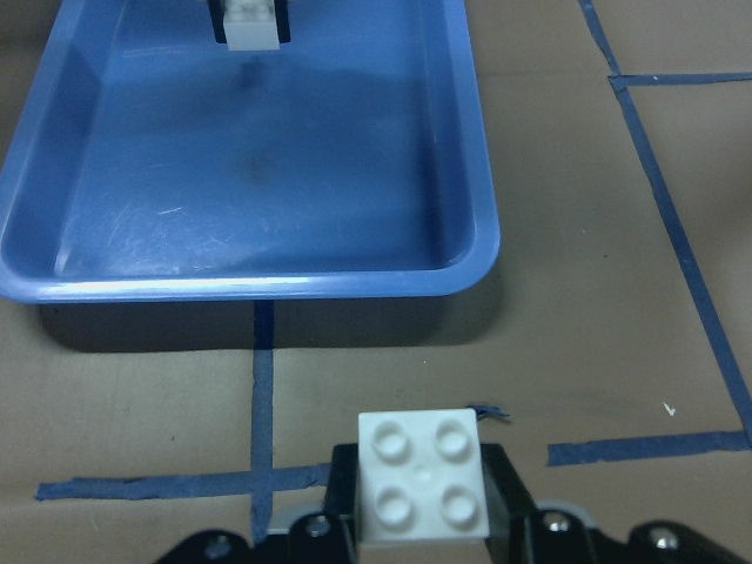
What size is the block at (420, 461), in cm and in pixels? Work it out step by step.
Physical span ~ 3.1 cm
Endpoints: (419, 412), (424, 541)
Span in pixels = sqrt((424 - 419)**2 + (541 - 412)**2) = 129 px
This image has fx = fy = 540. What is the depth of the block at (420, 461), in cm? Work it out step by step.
Distance = focal length * physical span / span in pixels = 540 * 3.1 / 129 = 13.0 cm
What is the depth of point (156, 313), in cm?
29.0
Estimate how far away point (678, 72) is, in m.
0.384
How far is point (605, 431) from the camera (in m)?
0.267
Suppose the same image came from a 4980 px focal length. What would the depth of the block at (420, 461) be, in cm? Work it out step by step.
Distance = focal length * physical span / span in pixels = 4980 * 3.1 / 129 = 119.7 cm
